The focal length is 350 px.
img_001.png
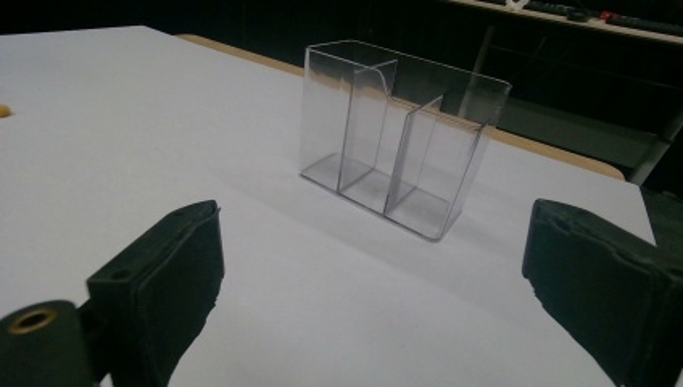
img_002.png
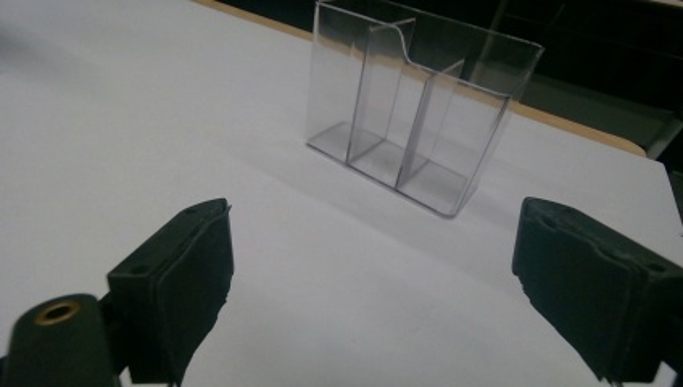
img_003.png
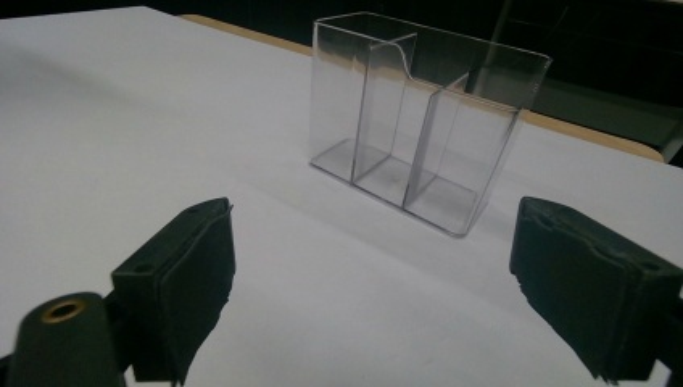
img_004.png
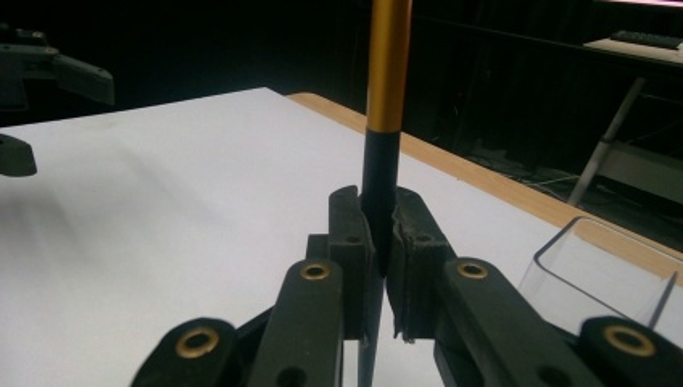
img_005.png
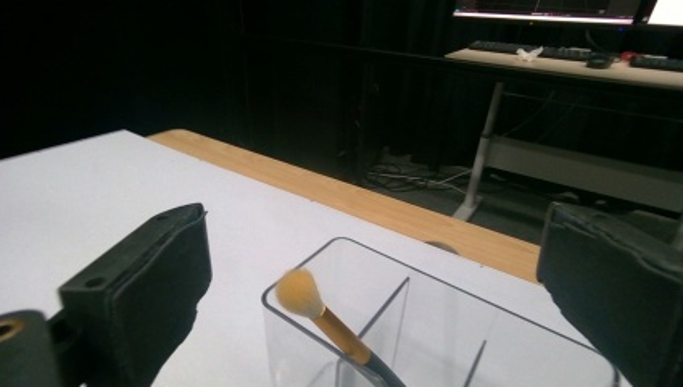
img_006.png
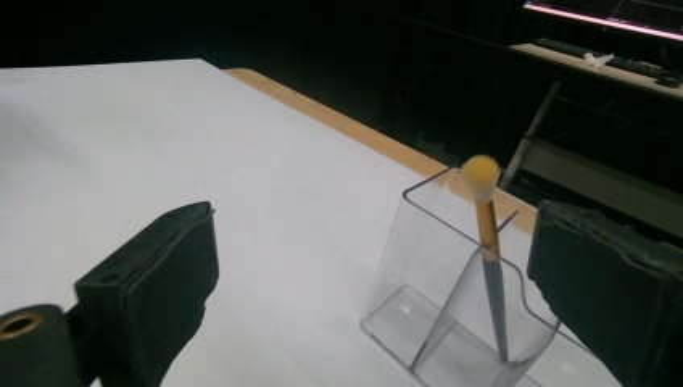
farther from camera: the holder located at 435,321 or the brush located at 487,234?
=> the holder
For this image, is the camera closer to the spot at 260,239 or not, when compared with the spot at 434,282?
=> no
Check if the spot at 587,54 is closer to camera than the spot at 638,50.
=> yes
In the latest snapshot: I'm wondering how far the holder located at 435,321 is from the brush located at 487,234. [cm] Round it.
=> 6 cm
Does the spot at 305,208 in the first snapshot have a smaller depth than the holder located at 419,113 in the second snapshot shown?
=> no
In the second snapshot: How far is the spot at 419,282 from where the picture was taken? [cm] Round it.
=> 19 cm
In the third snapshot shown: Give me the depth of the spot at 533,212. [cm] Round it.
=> 8 cm
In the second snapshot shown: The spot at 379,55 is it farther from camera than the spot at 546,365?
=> yes
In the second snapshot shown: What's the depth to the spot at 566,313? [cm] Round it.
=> 8 cm
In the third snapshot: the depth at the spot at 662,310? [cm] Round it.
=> 6 cm
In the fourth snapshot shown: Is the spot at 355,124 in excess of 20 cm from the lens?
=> yes
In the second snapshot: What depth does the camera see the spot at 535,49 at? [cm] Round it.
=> 20 cm
